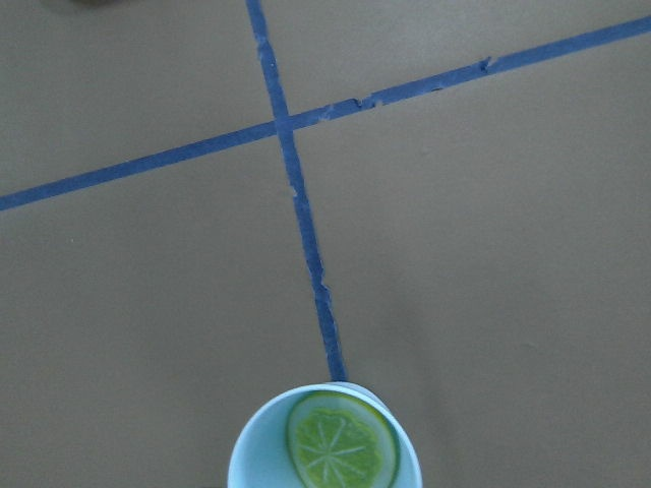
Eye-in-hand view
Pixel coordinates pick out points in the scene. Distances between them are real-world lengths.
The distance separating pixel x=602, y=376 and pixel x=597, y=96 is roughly 161 mm.
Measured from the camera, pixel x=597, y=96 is 277 mm away.
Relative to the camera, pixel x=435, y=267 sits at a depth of 274 mm.
